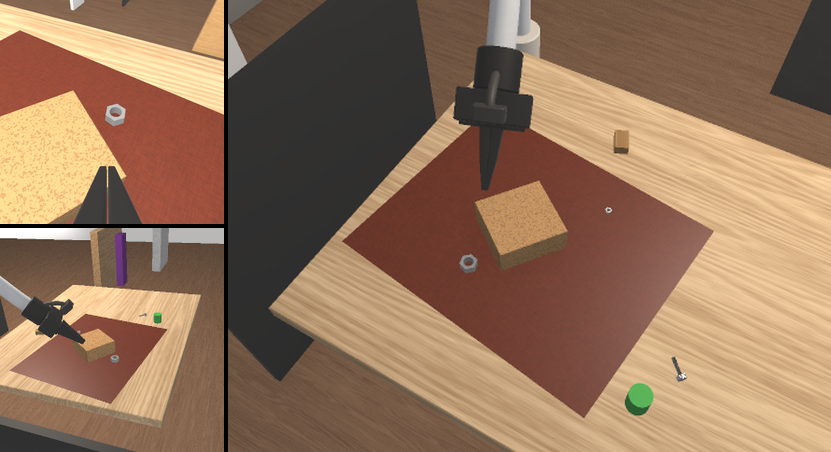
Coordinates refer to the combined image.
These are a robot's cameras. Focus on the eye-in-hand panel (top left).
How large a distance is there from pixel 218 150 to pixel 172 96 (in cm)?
9.8

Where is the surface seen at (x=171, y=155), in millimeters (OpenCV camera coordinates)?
(74, 54, 210)

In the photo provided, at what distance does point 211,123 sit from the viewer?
24.4cm

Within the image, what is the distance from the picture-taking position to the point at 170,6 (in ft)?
6.648

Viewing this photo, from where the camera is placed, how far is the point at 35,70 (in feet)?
0.939

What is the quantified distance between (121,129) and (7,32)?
1.089 ft

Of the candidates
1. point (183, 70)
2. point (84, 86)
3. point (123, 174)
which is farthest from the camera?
point (183, 70)

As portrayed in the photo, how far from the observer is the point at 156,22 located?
5.795 feet

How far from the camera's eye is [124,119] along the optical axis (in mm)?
237

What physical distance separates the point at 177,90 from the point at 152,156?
0.427 ft

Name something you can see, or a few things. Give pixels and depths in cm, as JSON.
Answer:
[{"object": "box", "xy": [32, 163], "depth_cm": 14.2}, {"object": "nut", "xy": [117, 110], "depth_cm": 23.8}]

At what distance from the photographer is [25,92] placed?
0.836ft

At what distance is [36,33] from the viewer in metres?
0.357

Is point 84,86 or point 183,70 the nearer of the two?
point 84,86

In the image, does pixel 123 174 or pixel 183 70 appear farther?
pixel 183 70

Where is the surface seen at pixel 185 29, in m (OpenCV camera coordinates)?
(0.745, -0.835, 1.713)

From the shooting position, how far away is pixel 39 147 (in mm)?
152

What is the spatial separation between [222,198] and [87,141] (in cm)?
15.9
